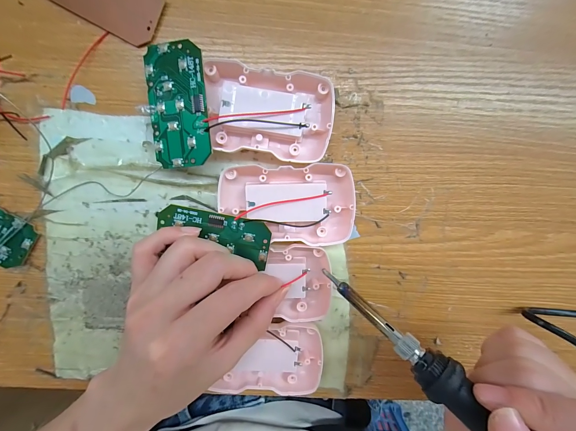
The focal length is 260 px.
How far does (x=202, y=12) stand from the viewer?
16.9 centimetres

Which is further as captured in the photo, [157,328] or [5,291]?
[5,291]

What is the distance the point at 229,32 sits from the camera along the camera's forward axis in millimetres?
171

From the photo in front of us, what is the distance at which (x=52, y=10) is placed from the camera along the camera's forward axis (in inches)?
6.59

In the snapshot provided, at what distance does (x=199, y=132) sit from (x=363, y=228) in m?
0.130

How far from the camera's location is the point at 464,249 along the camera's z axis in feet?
0.650

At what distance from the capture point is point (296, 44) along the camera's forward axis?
173 mm

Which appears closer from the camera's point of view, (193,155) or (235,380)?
(193,155)

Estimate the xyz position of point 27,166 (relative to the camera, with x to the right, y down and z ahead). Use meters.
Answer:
(-0.183, -0.034, 0.183)

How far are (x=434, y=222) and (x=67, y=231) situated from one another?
0.268 metres

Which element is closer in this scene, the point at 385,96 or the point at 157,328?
the point at 157,328

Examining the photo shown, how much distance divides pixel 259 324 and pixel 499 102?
8.71 inches

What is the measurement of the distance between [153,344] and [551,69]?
0.296 metres

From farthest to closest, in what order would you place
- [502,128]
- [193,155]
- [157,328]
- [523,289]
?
1. [523,289]
2. [502,128]
3. [193,155]
4. [157,328]

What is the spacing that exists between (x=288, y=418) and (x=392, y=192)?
0.216 metres

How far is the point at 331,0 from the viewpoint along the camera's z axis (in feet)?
0.554

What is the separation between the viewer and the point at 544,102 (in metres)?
0.181

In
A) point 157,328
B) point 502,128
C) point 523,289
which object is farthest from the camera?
point 523,289

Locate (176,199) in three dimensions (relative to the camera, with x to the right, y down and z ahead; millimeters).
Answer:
(-80, -11, 187)

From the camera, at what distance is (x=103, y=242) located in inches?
7.55

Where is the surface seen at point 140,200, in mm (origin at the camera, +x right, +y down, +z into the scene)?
(-105, -11, 187)

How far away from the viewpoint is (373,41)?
0.567 ft

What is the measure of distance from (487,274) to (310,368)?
15.4cm
